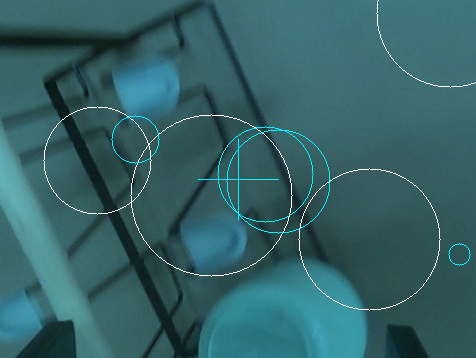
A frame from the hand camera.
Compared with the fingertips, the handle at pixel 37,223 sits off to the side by 7.2 centimeters left.
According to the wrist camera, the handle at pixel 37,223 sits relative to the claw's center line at 2.8 centimeters up.
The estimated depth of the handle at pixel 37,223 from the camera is 18.8 centimeters.
